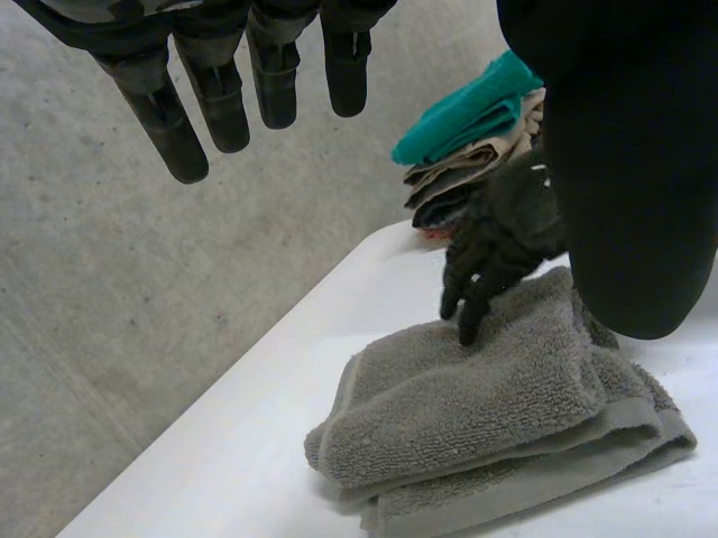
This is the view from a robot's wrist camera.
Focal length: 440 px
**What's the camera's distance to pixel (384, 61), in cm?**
119.4

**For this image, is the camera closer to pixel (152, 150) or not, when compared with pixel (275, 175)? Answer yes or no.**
yes

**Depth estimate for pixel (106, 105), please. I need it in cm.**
65.4

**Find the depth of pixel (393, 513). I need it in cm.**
28.3

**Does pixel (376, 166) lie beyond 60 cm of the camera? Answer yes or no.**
yes

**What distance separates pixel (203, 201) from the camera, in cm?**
74.3

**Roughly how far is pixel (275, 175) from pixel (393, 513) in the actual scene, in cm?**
70.2

